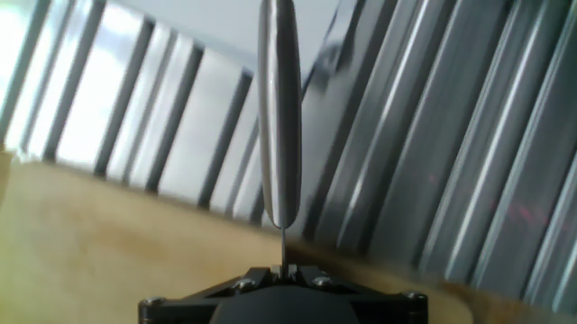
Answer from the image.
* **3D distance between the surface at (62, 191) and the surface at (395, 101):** 24.0 cm
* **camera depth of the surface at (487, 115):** 28.6 cm
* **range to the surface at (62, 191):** 28.2 cm
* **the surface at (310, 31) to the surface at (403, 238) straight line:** 16.0 cm
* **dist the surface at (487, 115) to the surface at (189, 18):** 21.9 cm
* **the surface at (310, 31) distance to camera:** 28.1 cm
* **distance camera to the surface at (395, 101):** 28.9 cm
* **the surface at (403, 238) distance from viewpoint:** 29.0 cm
